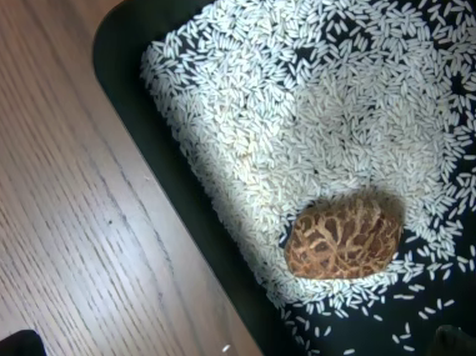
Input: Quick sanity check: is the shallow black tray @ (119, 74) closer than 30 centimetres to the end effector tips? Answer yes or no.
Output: yes
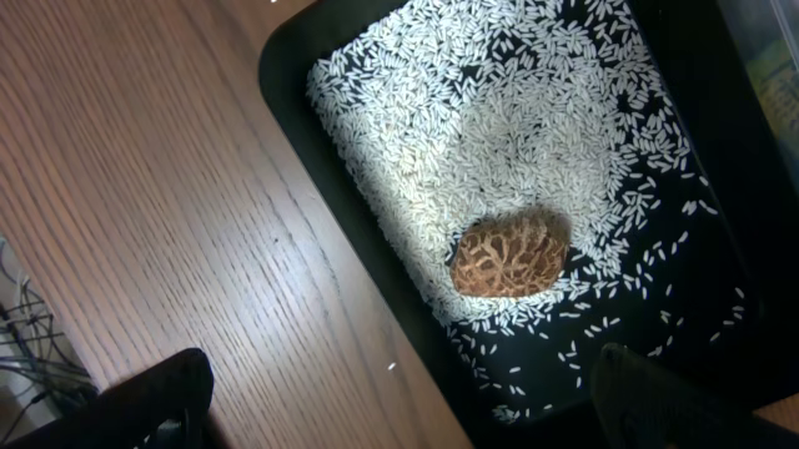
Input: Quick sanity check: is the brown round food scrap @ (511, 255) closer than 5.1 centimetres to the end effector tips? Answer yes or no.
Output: no
